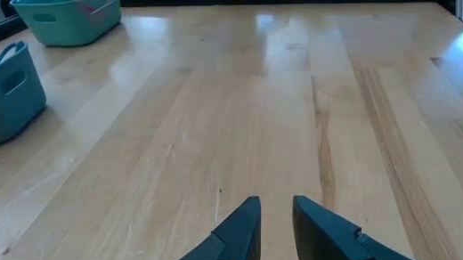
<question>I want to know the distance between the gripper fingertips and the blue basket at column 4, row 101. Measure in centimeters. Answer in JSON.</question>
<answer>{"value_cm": 25.9}</answer>
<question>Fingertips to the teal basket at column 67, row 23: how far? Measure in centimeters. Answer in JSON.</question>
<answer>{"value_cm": 44.5}</answer>
